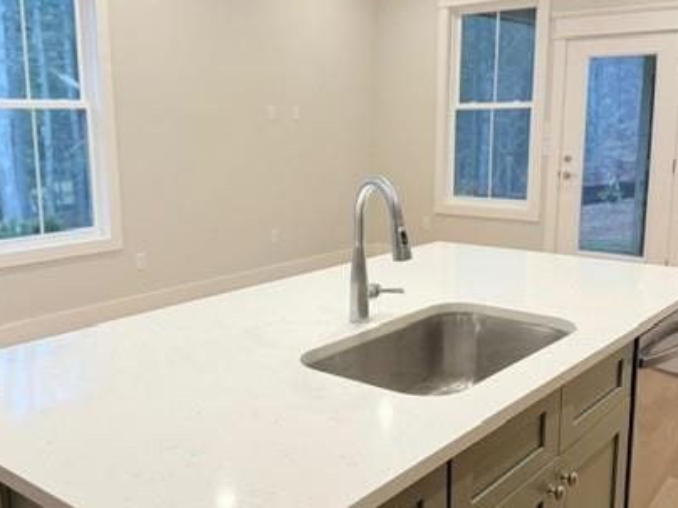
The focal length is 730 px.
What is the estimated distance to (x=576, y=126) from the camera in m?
5.92

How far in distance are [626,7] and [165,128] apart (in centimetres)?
355

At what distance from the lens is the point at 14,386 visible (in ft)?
4.70

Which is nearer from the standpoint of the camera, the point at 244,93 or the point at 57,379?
the point at 57,379

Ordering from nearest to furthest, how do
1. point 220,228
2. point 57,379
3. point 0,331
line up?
point 57,379, point 0,331, point 220,228

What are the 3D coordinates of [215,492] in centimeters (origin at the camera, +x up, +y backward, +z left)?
(-33, -102, 17)

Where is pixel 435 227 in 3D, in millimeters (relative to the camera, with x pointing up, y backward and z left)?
(251, -6832, -901)

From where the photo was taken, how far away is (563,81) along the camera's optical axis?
5912 mm

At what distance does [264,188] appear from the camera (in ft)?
19.8

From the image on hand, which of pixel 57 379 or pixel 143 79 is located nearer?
pixel 57 379

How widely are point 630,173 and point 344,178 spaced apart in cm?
248

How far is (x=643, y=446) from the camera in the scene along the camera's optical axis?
2.01 m

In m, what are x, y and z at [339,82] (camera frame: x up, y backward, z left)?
(1.55, -6.63, -0.01)

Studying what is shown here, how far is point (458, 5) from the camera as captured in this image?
20.9 ft

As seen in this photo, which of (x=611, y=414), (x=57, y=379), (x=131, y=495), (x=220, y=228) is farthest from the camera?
(x=220, y=228)

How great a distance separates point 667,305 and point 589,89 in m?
4.23

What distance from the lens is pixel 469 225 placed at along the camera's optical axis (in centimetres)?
661

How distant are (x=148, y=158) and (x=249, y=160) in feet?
3.16

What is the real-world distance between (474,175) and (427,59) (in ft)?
3.73

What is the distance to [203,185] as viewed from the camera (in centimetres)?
553

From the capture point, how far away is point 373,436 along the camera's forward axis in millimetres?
1177

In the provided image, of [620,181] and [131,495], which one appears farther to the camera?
[620,181]

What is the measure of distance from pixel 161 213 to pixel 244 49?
58.5 inches
